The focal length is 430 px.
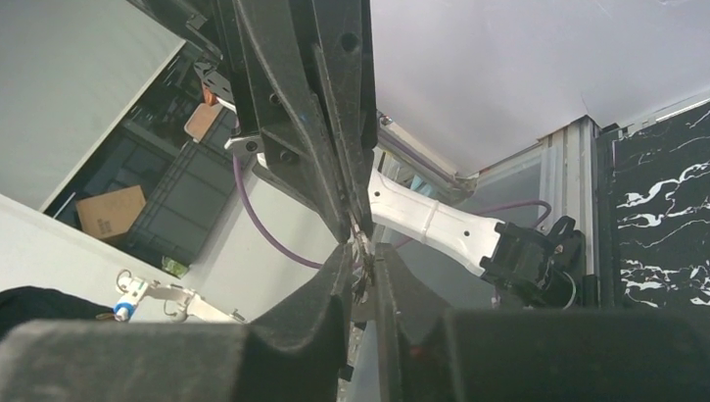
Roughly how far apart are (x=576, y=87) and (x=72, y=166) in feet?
8.218

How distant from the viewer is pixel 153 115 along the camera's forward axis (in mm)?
2597

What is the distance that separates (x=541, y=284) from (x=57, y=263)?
6.992 feet

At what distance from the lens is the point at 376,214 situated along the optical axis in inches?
20.79

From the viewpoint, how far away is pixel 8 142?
2.210m

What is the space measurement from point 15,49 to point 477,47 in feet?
8.969

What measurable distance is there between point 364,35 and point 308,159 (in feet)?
0.196

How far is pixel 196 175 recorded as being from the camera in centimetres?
234.9

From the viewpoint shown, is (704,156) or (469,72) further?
(469,72)

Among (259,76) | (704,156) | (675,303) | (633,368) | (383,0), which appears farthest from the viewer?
(383,0)

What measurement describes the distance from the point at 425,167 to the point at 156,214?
5.829 feet

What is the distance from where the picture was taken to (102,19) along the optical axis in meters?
2.632

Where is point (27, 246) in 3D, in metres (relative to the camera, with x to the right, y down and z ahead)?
(-1.447, 0.201, 1.913)

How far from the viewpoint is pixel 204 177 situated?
2.363 meters

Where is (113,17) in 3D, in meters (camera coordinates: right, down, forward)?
(-1.510, -1.149, 2.663)

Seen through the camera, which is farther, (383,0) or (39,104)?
(39,104)

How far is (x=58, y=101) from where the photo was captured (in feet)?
7.808

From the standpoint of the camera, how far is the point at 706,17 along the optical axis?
0.517 meters

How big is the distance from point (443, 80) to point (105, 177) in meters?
2.265

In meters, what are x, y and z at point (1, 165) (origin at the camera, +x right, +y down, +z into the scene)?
(-1.773, -0.181, 2.167)

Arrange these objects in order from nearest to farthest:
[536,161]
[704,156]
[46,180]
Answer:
1. [704,156]
2. [536,161]
3. [46,180]

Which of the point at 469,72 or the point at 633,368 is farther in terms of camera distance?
the point at 469,72

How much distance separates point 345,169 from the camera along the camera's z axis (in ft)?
0.547
